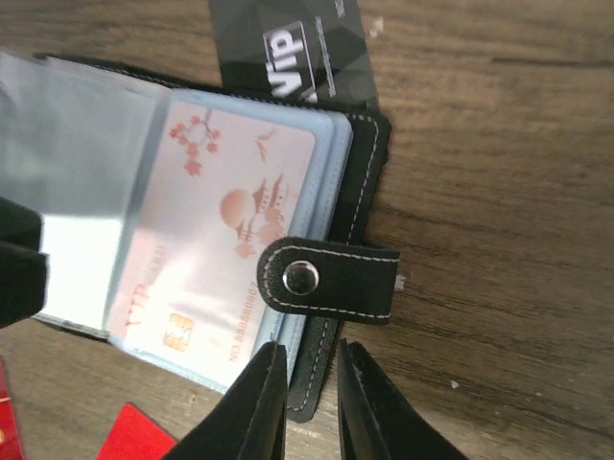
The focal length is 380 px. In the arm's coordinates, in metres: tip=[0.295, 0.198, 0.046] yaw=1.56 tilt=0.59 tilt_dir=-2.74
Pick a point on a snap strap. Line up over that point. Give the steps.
Snap strap: pixel (308, 277)
Where the gripper would land: (311, 364)
Error right in the picture ≈ -0.001 m
Error up in the picture ≈ 0.022 m
Picture right, in the arm's axes = (cos(yaw), sin(yaw)) = (cos(1.56), sin(1.56)) = (0.011, 1.000)
Picture up, in the arm's axes = (-sin(yaw), cos(yaw)) = (-1.000, 0.011)
Move = error right * picture right + error up * picture up = -0.001 * (0.011, 1.000) + 0.022 * (-1.000, 0.011) = (-0.022, -0.001) m
Target = tip + move = (0.295, 0.198) + (-0.022, -0.001) = (0.273, 0.197) m
Length of the move = sqrt((-0.022)^2 + (-0.001)^2) = 0.022 m
Lined up before moving (within 0.02 m)? 0.022 >= 0.02, so no
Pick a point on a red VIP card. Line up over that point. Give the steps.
Red VIP card: pixel (135, 438)
Where the gripper would land: (311, 364)
Error right in the picture ≈ -0.079 m
Error up in the picture ≈ -0.041 m
Picture right, in the arm's axes = (cos(yaw), sin(yaw)) = (cos(1.56), sin(1.56)) = (0.011, 1.000)
Picture up, in the arm's axes = (-sin(yaw), cos(yaw)) = (-1.000, 0.011)
Move = error right * picture right + error up * picture up = -0.079 * (0.011, 1.000) + (-0.041) * (-1.000, 0.011) = (0.040, -0.079) m
Target = tip + move = (0.295, 0.198) + (0.040, -0.079) = (0.335, 0.119) m
Length of the move = sqrt(0.040^2 + (-0.079)^2) = 0.089 m
Lined up before moving (within 0.02 m)? 0.089 >= 0.02, so no
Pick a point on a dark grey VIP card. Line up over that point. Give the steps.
Dark grey VIP card: pixel (286, 48)
Where the gripper would land: (311, 364)
Error right in the picture ≈ -0.015 m
Error up in the picture ≈ 0.103 m
Picture right, in the arm's axes = (cos(yaw), sin(yaw)) = (cos(1.56), sin(1.56)) = (0.011, 1.000)
Picture up, in the arm's axes = (-sin(yaw), cos(yaw)) = (-1.000, 0.011)
Move = error right * picture right + error up * picture up = -0.015 * (0.011, 1.000) + 0.103 * (-1.000, 0.011) = (-0.103, -0.014) m
Target = tip + move = (0.295, 0.198) + (-0.103, -0.014) = (0.192, 0.184) m
Length of the move = sqrt((-0.103)^2 + (-0.014)^2) = 0.104 m
Lined up before moving (within 0.02 m)? 0.104 >= 0.02, so no
